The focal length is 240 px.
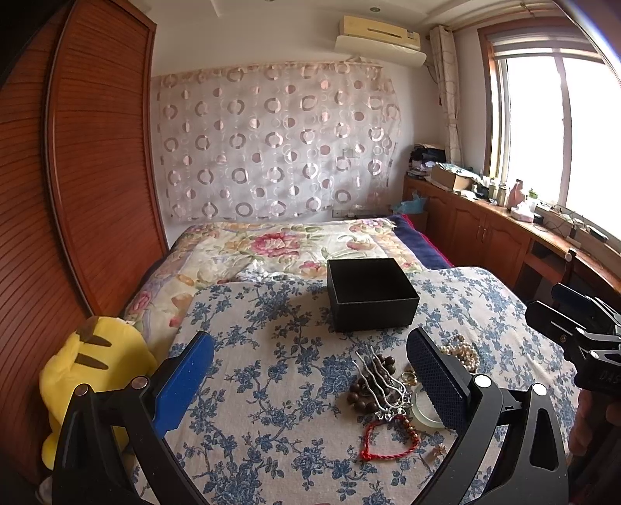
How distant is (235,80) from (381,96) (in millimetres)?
1346

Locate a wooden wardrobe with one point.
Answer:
(77, 155)

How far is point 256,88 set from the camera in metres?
1.630

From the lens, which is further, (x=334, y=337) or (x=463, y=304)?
(x=463, y=304)

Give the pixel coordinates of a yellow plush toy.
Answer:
(89, 368)

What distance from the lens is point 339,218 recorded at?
232.7cm

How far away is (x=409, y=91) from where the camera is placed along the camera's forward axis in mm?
1768

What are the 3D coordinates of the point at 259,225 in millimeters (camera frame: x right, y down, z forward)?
(-335, -255, 1535)

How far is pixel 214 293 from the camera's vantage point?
44.1 cm

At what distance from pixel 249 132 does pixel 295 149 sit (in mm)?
450

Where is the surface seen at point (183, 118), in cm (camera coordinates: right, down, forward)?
(-113.6, -130.5, 162.7)

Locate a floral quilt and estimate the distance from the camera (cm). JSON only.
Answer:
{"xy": [271, 248], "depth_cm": 126.0}

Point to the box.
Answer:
[373, 295]

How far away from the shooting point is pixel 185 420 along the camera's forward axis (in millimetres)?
212

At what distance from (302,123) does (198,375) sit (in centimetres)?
218.9

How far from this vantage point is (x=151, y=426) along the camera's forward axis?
45mm

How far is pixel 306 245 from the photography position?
1.294 meters

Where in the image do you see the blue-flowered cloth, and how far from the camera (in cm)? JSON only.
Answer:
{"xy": [271, 349], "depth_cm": 32.4}

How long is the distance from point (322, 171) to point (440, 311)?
6.444ft

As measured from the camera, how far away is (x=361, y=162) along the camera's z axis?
6.821ft

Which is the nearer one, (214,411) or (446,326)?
(214,411)
